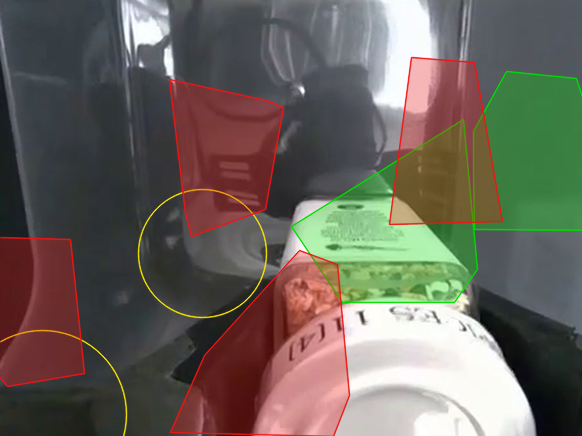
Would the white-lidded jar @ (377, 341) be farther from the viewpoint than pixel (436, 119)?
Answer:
no
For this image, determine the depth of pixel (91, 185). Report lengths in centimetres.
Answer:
17.5 cm
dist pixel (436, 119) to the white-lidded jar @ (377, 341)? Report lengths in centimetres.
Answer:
12.1 cm
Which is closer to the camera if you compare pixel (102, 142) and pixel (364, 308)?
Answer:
pixel (364, 308)
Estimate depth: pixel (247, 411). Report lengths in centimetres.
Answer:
8.3 cm
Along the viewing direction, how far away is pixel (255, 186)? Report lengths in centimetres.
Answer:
16.7 cm
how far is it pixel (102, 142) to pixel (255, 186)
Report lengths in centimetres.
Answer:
6.1 cm
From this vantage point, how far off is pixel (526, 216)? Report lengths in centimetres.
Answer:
16.8 cm
